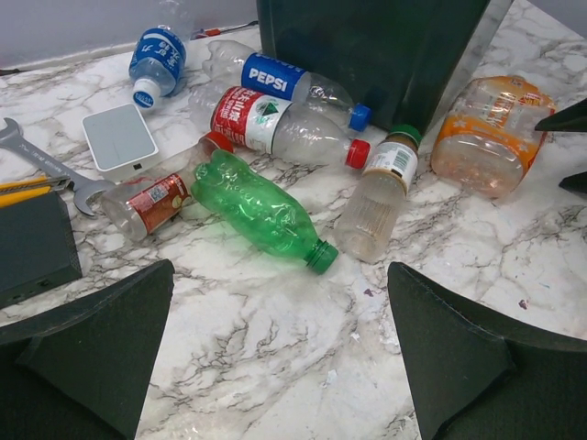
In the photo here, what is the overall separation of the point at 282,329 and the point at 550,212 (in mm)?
339

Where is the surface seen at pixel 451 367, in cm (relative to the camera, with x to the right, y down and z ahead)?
(3.9, 3.6, 8.9)

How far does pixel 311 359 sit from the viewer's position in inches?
12.45

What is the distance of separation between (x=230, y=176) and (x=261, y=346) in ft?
0.523

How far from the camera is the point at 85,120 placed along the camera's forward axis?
0.440 metres

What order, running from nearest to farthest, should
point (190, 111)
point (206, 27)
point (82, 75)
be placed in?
1. point (190, 111)
2. point (82, 75)
3. point (206, 27)

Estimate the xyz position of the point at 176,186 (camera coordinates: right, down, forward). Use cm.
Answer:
(-11.8, -3.8, 35.4)

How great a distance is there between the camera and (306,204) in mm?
408

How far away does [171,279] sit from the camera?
149 millimetres

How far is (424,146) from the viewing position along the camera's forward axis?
18.29 inches

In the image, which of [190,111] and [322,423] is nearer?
[322,423]

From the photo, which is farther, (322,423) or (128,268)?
(128,268)

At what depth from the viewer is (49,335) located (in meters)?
0.075

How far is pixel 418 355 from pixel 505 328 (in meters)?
0.039

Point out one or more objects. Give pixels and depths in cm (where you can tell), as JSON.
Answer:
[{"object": "clear bottle", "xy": [375, 204]}, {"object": "green bottle", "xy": [261, 209], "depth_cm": 33.7}]

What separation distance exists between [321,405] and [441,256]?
194 mm

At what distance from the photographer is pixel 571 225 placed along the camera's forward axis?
1.325 ft

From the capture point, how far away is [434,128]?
48.3 cm
